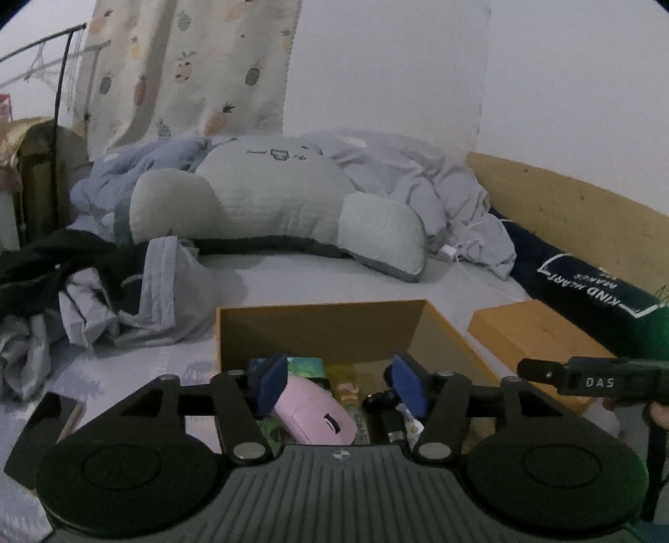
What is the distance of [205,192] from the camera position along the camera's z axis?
0.603 m

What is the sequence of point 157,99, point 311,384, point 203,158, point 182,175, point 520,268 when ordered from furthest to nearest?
1. point 157,99
2. point 520,268
3. point 203,158
4. point 182,175
5. point 311,384

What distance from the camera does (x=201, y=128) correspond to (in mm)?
1121

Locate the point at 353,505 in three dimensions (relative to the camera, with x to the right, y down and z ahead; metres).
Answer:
(0.002, 0.039, 0.045)

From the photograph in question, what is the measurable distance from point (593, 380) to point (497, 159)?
56.74 inches

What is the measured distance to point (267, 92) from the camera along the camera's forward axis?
44.89 inches

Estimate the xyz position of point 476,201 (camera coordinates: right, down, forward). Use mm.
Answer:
(511, -323, 1099)

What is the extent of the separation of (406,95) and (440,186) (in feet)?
1.826

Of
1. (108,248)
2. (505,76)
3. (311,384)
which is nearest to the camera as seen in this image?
(311,384)

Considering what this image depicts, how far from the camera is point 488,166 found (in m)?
1.346

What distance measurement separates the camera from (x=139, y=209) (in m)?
0.456

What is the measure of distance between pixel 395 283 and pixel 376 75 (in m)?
1.093

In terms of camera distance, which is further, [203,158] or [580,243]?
[580,243]

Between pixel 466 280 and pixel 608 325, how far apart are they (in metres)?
0.419

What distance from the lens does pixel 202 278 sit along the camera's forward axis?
1.599 ft

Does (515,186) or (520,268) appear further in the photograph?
(515,186)

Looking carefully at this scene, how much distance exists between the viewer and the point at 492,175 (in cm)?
132.1

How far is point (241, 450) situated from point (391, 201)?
29.07 inches

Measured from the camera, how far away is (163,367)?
368 mm

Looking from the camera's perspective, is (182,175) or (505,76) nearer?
(182,175)

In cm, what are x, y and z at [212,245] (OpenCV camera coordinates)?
(-30.7, -9.4, 68.0)

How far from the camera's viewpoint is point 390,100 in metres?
1.288

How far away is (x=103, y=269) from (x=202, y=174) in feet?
1.099
